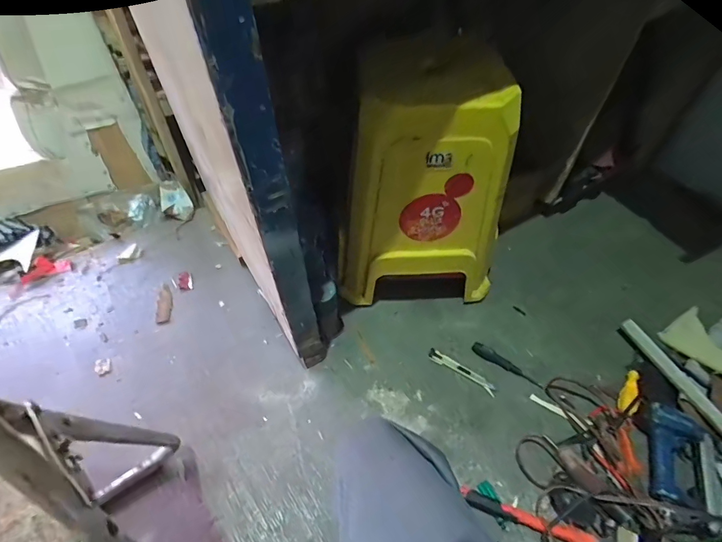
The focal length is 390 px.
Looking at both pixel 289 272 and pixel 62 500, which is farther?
pixel 289 272

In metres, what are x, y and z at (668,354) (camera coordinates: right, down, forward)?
(0.682, 0.185, 0.860)

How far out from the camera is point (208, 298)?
3.067 ft

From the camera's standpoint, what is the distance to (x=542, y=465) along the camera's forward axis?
0.73 m

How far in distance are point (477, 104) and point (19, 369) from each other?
1041 millimetres

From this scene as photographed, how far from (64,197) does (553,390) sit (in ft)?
4.63

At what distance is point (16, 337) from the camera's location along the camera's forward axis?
2.824ft

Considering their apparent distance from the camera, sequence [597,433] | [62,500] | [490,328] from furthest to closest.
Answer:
[490,328] → [597,433] → [62,500]

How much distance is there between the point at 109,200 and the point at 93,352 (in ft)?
1.63

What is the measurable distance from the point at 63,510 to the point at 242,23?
413mm

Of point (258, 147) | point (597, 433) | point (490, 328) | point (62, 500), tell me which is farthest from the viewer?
point (490, 328)

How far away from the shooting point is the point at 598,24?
792 mm

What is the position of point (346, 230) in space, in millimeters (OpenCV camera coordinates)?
(-31, -86, 824)

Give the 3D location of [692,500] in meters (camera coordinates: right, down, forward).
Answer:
(0.588, 0.407, 0.688)

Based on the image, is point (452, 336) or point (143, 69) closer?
point (452, 336)

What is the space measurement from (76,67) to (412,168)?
91.3 cm

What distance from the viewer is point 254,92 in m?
0.38

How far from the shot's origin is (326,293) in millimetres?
742

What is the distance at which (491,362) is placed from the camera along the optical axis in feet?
2.78

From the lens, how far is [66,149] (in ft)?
3.43

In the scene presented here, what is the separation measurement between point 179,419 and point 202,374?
9.7 cm

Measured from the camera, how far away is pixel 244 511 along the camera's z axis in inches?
26.66
